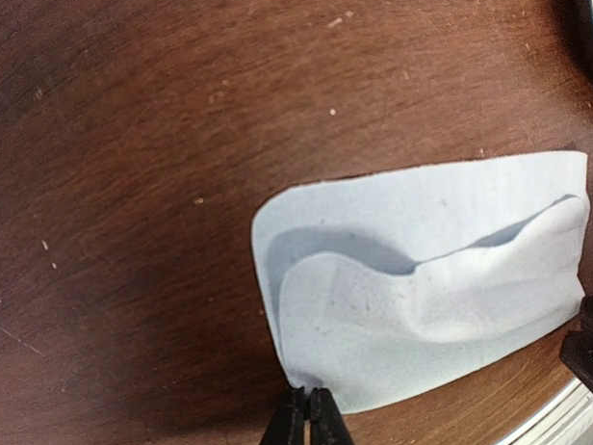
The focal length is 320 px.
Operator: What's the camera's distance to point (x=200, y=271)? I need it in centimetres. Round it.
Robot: Depth: 8 centimetres.
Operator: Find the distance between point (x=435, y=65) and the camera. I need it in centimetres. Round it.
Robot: 7 centimetres, roughly.
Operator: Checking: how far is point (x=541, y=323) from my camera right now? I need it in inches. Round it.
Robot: Around 4 inches.
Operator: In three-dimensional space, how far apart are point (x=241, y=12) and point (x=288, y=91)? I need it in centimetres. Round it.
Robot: They're about 2 centimetres apart.
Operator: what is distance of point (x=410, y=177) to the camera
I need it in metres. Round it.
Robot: 0.08 metres from the camera.
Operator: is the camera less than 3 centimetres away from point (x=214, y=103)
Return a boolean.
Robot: false
